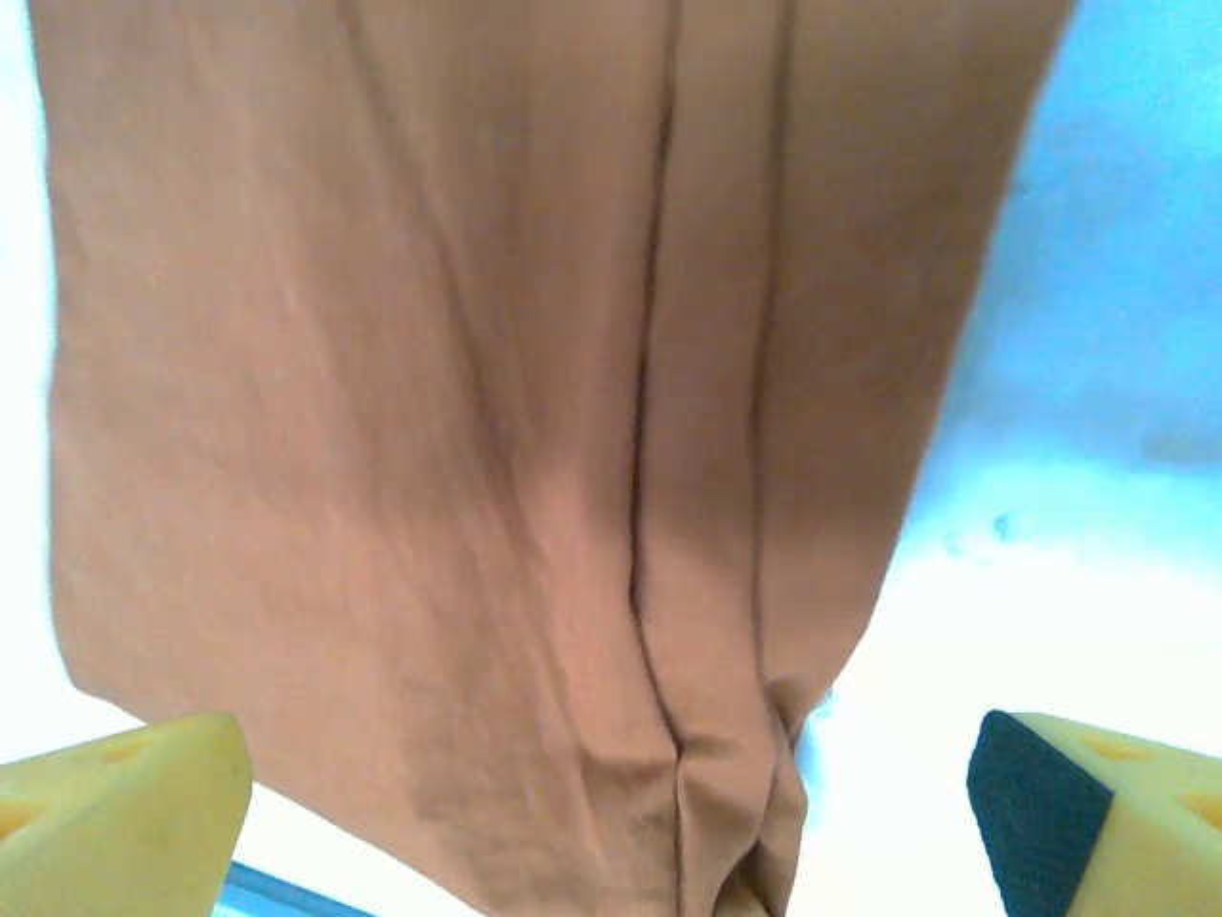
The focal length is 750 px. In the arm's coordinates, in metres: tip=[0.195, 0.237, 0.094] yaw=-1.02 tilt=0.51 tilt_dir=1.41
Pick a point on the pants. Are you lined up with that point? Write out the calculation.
Pants: pixel (478, 421)
Going straight down, the gripper lands at: (752, 586)
Gap right in the image ≈ -0.068 m
Gap up in the image ≈ 0.035 m
Image right, in the arm's axes = (cos(yaw), sin(yaw)) = (cos(-1.02), sin(-1.02)) = (0.523, -0.852)
Image up, in the arm's axes = (-sin(yaw), cos(yaw)) = (0.852, 0.523)
Move = gap right × image right + gap up × image up = -0.068 × (0.523, -0.852) + 0.035 × (0.852, 0.523) = (-0.006, 0.076) m
Target = tip + move = (0.195, 0.237) + (-0.006, 0.076) = (0.189, 0.313) m
Length of the move = √((-0.006)² + 0.076²) = 0.076 m
Lined up (within 0.02 m)? 0.076 ≥ 0.02, so no
